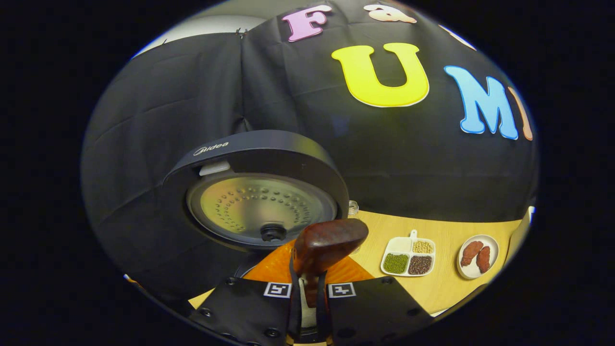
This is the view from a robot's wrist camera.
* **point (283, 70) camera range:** 51.9 centimetres.
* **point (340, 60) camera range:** 40.0 centimetres.
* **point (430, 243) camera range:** 31.0 centimetres.
